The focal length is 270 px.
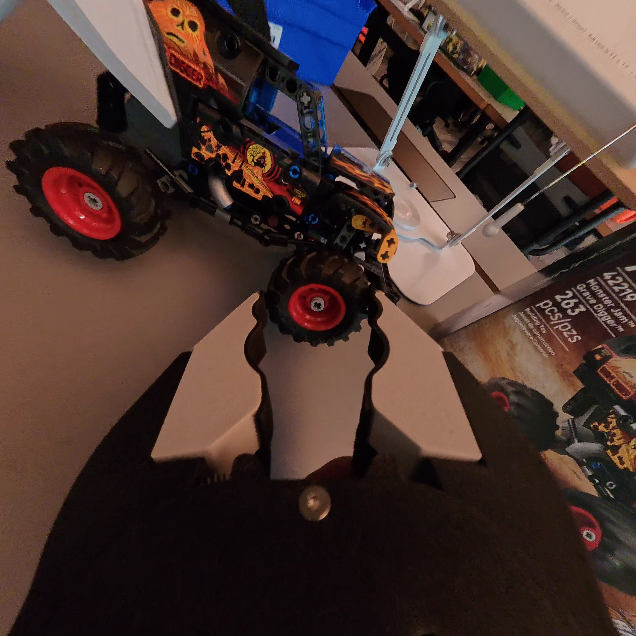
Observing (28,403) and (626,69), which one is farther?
(626,69)

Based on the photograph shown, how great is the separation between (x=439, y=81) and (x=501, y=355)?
180.5 centimetres

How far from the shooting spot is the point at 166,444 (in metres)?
0.063

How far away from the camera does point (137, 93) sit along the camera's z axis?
0.084m

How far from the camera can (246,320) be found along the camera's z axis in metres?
0.105

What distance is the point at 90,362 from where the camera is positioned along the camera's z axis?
0.449 feet

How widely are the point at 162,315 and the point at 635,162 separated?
0.986 ft

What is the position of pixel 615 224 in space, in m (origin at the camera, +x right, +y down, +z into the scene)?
(1.249, -0.392, 1.121)

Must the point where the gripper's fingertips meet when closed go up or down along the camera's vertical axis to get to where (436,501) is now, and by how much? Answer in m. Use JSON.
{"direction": "down", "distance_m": 0.049}

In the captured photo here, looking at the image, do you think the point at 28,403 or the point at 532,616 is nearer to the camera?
the point at 532,616

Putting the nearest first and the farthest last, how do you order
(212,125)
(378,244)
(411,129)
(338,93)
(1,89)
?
(212,125)
(378,244)
(1,89)
(338,93)
(411,129)

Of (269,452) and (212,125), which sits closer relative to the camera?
(212,125)

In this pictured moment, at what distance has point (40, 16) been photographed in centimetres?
22.7

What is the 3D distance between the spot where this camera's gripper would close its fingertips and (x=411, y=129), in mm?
518

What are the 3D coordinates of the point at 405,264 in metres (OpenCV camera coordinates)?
(0.094, -0.058, 0.289)

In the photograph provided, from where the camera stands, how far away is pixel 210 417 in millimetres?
69

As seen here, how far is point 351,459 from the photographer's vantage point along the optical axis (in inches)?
6.69

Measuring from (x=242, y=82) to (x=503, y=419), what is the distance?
5.82 inches

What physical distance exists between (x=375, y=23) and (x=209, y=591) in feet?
8.700

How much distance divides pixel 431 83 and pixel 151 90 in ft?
6.233

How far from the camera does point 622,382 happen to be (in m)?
0.135

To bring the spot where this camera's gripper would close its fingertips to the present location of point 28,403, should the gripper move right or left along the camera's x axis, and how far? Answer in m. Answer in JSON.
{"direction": "left", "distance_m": 0.131}

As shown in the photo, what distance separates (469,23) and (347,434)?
0.299 metres

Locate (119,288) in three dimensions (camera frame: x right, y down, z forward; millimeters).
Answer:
(-118, -18, 159)

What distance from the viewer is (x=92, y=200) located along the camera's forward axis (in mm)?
126

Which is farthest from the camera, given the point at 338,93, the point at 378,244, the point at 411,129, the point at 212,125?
the point at 411,129

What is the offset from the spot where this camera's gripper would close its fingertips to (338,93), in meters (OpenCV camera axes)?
(0.033, -0.350, 0.281)
